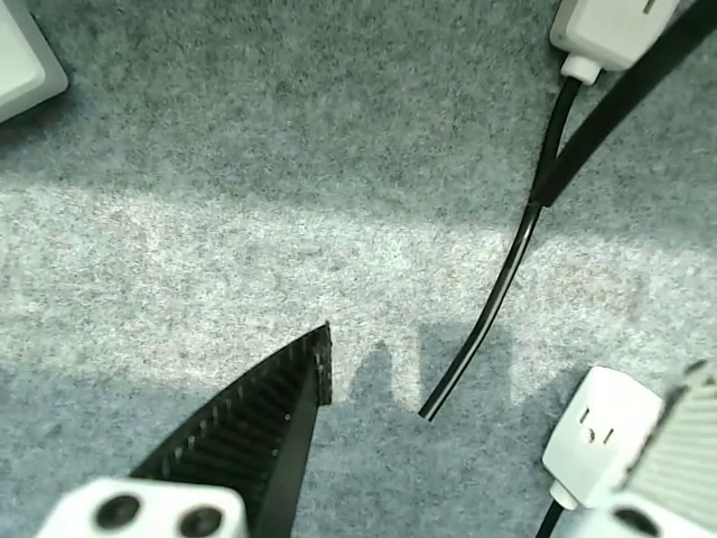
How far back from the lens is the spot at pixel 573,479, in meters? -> about 0.198 meters
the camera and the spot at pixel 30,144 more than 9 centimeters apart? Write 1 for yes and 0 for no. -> 1
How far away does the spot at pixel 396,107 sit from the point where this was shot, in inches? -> about 6.9 inches
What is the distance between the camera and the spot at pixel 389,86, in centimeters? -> about 17.4 centimeters
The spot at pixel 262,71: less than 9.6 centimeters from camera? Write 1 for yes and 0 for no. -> 0
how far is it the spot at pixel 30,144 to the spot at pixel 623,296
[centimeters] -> about 22.5 centimeters
